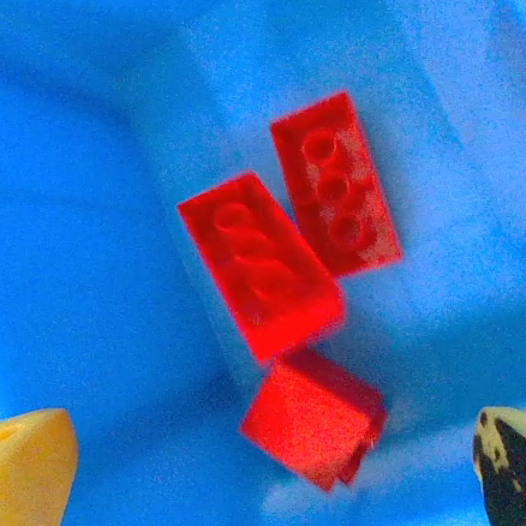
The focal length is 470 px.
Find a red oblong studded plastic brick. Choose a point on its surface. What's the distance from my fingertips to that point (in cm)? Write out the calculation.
Where the fingertips would meet: at (273, 434), depth ≈ 9.3 cm
Red oblong studded plastic brick: at (284, 297), depth ≈ 16.3 cm
Ahead = object depth - fingertip depth = 16.3 - 9.3 = 7.0 cm
Right of the fingertips ≈ 0.5 cm
Down from the fingertips ≈ -2.1 cm
Total distance = √(ahead² + right² + down²) = √(7.0² + 0.5² + (-2.1)²) = 7.3 cm
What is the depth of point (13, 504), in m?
0.07
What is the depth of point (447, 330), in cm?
17.5
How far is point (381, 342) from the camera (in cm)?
18.3
